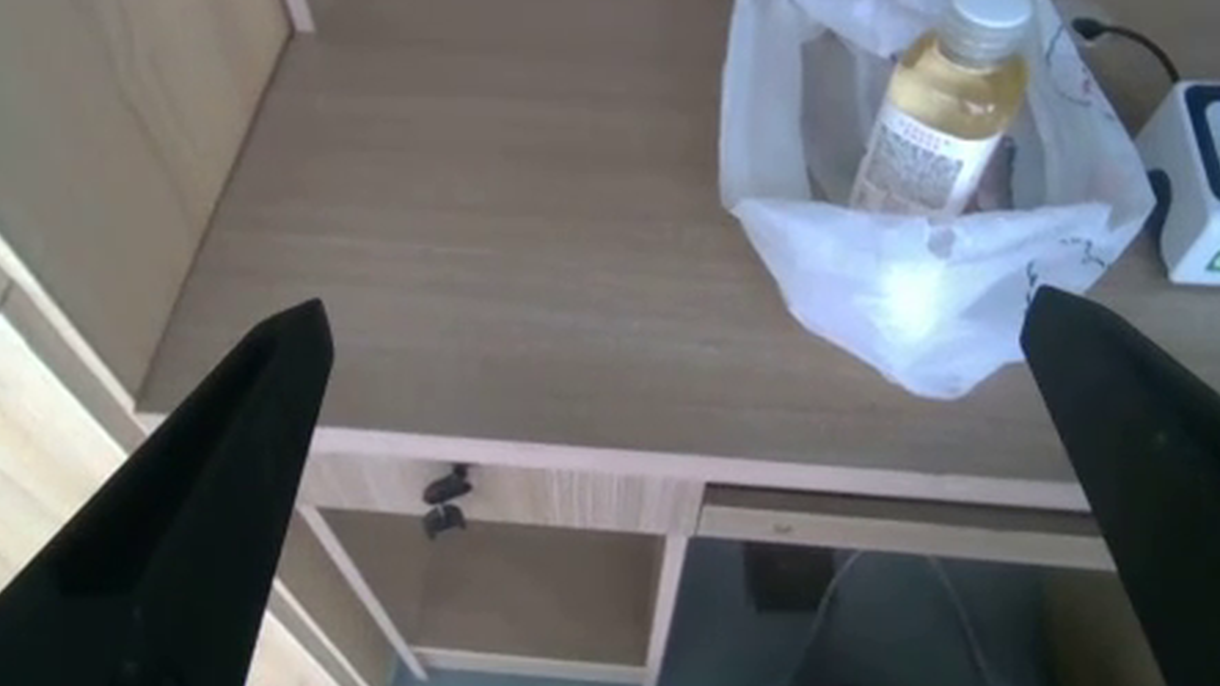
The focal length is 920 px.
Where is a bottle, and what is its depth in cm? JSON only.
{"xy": [954, 97], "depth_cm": 44.3}
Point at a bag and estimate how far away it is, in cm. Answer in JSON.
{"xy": [910, 287], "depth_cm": 43.6}
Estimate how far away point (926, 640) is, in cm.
114.4
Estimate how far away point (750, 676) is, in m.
1.12
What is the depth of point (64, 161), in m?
0.43
